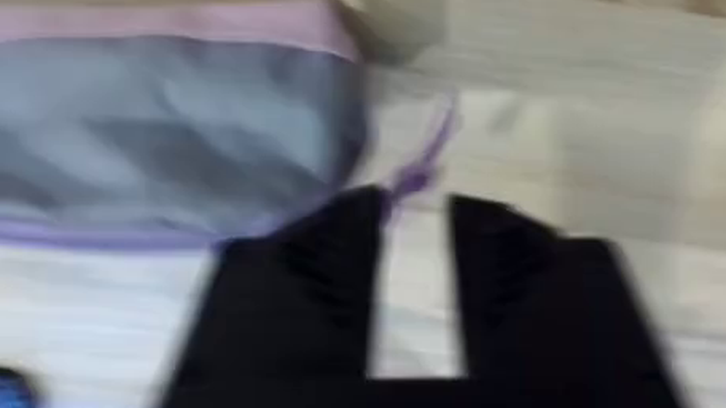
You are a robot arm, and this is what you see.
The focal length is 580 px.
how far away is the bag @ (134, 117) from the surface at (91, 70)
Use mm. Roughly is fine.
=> 23 mm
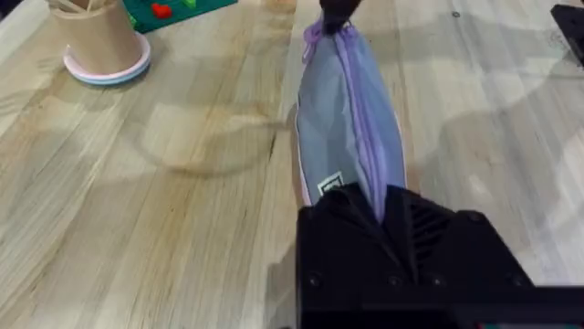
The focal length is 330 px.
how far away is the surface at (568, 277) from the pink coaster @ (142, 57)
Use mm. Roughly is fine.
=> 426 mm
